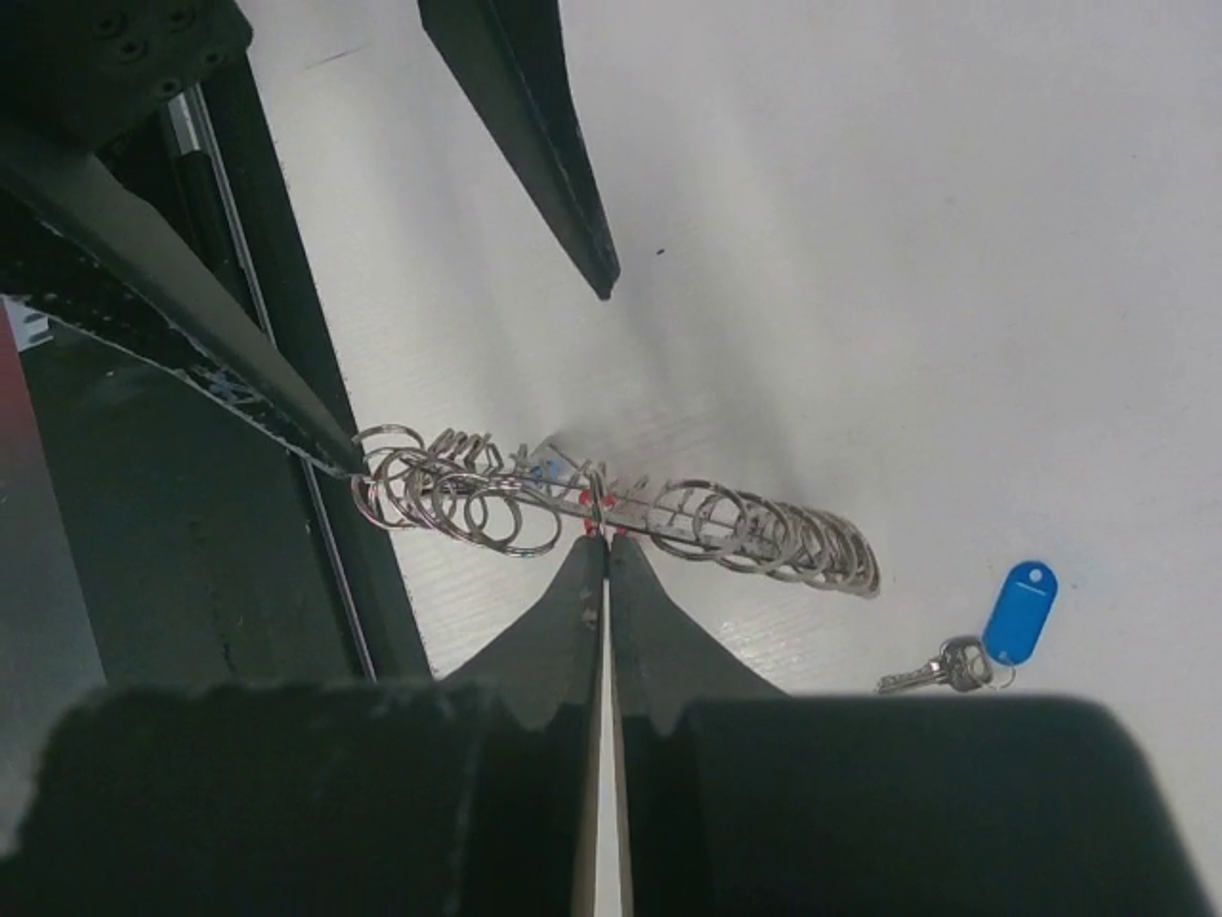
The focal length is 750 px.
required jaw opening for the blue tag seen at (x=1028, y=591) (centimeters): 2.1
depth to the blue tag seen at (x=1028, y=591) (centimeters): 33.4
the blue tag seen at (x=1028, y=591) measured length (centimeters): 4.8
